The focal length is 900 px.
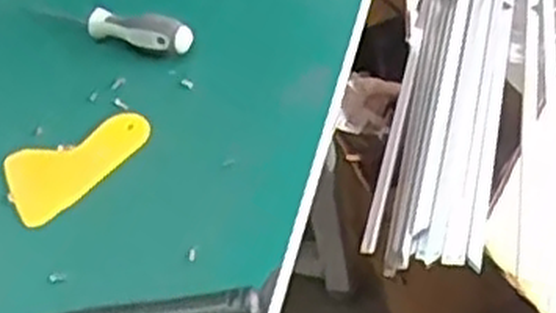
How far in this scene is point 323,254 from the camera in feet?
4.314

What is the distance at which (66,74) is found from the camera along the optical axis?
69.2cm

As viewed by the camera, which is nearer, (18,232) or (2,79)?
(18,232)

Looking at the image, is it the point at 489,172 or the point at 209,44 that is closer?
the point at 209,44

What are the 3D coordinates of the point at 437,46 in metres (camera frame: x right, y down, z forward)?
(0.175, -0.121, 0.972)

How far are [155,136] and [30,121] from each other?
9.5 centimetres

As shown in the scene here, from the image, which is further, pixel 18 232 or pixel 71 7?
pixel 71 7

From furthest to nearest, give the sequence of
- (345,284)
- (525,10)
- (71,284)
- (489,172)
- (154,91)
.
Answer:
(345,284), (525,10), (489,172), (154,91), (71,284)

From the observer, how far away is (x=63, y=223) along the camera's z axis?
607mm

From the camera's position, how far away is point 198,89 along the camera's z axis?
67.4 centimetres

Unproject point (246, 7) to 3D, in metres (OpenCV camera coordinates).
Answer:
(-0.025, -0.120, 0.718)

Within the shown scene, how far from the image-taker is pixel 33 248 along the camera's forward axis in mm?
594

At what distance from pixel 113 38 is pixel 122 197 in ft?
0.473

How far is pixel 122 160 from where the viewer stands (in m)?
0.632

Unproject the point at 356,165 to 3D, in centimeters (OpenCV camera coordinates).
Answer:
(10.5, 1.2, 119.6)

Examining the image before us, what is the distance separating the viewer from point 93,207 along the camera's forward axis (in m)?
0.613

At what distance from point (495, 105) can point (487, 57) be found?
0.188 ft

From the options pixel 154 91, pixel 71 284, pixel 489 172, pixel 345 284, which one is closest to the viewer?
pixel 71 284

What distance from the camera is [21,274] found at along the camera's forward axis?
58.1 cm

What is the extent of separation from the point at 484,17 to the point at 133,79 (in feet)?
1.480

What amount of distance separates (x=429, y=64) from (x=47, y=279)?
1.657 feet

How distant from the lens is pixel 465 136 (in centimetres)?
87.4

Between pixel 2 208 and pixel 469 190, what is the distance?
415 mm
